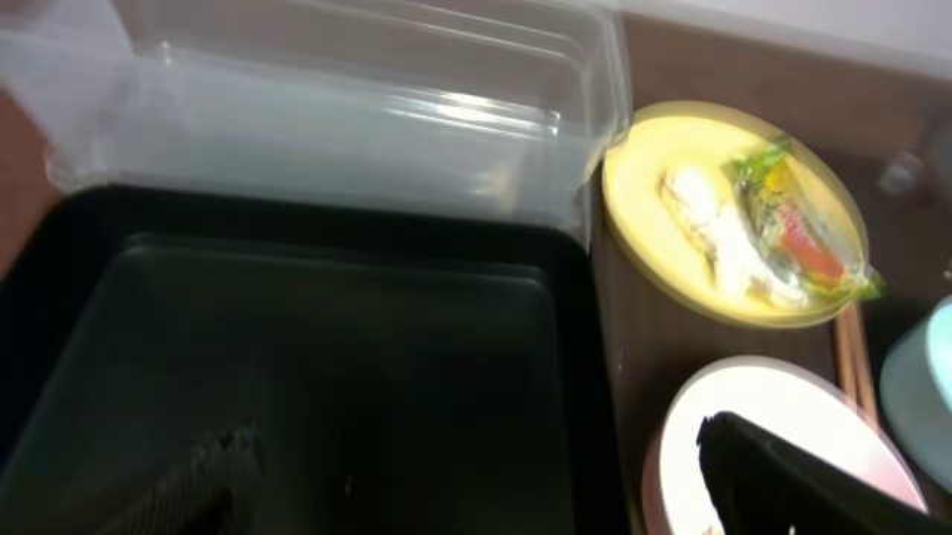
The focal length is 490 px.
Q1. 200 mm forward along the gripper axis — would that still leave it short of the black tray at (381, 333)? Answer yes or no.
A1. No.

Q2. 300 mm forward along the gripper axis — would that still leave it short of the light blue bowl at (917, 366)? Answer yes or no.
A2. No.

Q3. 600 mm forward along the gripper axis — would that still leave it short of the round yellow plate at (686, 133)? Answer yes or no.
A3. No.

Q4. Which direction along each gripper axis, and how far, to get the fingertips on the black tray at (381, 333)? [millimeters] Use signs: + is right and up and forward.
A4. [-53, -75, 148]

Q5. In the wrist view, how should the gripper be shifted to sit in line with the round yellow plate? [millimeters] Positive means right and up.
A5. [162, 2]

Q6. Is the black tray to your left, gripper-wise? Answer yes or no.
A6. Yes.

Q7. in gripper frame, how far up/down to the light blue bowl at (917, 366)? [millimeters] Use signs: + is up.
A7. -88

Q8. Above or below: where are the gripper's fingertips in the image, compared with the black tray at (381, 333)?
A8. Below.

